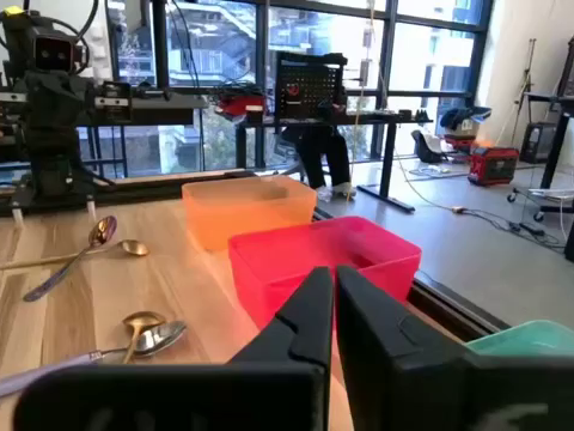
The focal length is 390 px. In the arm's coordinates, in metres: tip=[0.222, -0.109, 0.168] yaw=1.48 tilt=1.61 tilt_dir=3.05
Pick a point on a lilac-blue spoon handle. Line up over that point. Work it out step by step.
Lilac-blue spoon handle: at (8, 384)
Where the gripper would land: below the picture
Gap right in the picture ≈ -0.226 m
Gap up in the picture ≈ 0.145 m
Picture right, in the arm's axes = (cos(yaw), sin(yaw)) = (cos(1.48), sin(1.48)) = (0.091, 0.996)
Picture up, in the arm's axes = (-sin(yaw), cos(yaw)) = (-0.996, 0.091)
Move = gap right × picture right + gap up × picture up = -0.226 × (0.091, 0.996) + 0.145 × (-0.996, 0.091) = (-0.165, -0.212) m
Target = tip + move = (0.222, -0.109) + (-0.165, -0.212) = (0.057, -0.321) m
Distance to move = √((-0.165)² + (-0.212)²) = 0.269 m
Lined up before the move (within 0.02 m)? 0.269 ≥ 0.02, so no
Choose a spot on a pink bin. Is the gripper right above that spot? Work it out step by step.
Pink bin: at (278, 255)
Where the gripper would land: below the picture
Gap right in the picture ≈ -0.024 m
Gap up in the picture ≈ 0.323 m
Picture right, in the arm's axes = (cos(yaw), sin(yaw)) = (cos(1.48), sin(1.48)) = (0.091, 0.996)
Picture up, in the arm's axes = (-sin(yaw), cos(yaw)) = (-0.996, 0.091)
Move = gap right × picture right + gap up × picture up = -0.024 × (0.091, 0.996) + 0.323 × (-0.996, 0.091) = (-0.324, 0.005) m
Target = tip + move = (0.222, -0.109) + (-0.324, 0.005) = (-0.102, -0.104) m
Distance to move = √((-0.324)² + 0.005²) = 0.324 m
Lined up (within 0.02 m)? 0.324 ≥ 0.02, so no
